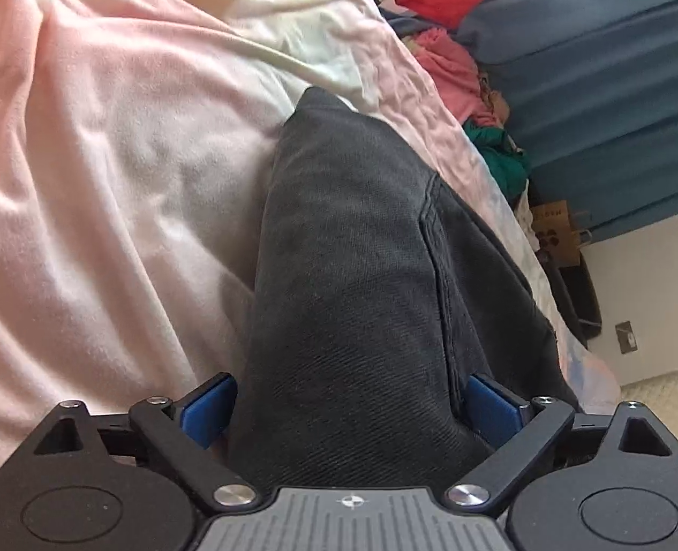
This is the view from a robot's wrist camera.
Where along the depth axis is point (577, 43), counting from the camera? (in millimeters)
About 1259 millimeters from the camera.
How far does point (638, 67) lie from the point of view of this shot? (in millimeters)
It's roughly 1236 millimeters from the lens.
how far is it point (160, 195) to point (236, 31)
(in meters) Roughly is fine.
My estimate is 0.16 meters.
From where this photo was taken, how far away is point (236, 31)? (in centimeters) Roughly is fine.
Estimated at 24 centimeters.
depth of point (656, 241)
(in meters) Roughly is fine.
Roughly 1.74 meters.
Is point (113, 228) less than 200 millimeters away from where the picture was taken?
yes
